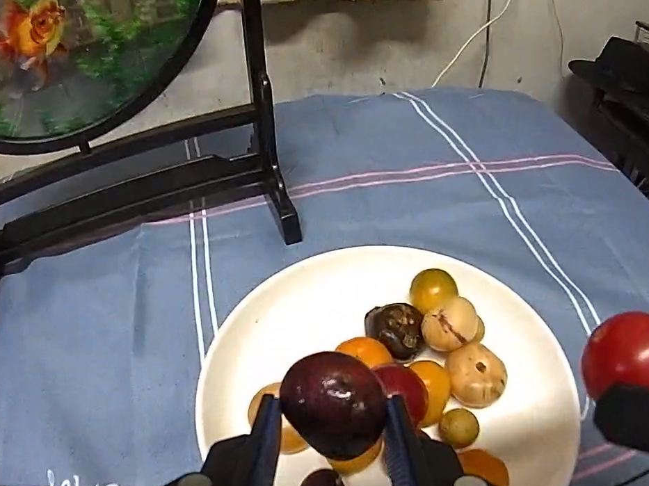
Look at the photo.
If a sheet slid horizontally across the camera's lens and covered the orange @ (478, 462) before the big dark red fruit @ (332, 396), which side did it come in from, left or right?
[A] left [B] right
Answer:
B
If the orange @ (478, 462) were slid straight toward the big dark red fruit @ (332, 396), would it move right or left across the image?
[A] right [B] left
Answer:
B
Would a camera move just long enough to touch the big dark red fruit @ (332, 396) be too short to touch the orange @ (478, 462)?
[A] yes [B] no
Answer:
A
